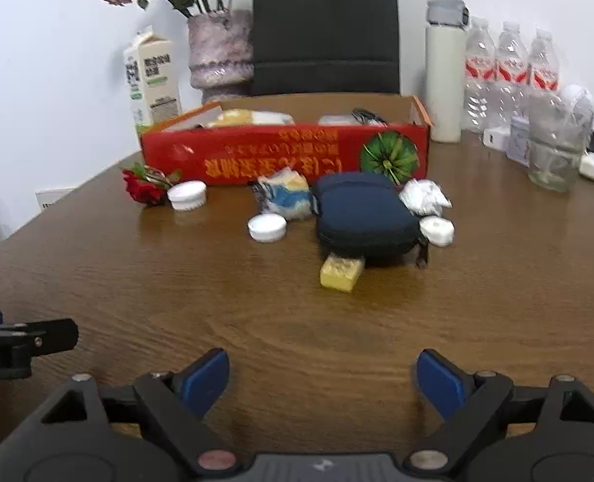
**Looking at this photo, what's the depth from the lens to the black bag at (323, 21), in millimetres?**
Around 514 mm

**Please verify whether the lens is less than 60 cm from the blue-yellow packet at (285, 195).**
Yes

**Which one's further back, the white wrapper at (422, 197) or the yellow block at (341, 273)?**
The white wrapper

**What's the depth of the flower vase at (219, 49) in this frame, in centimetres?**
Around 56.9 cm

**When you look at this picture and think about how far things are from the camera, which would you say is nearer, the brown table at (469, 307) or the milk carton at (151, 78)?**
The brown table

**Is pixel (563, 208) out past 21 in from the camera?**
No

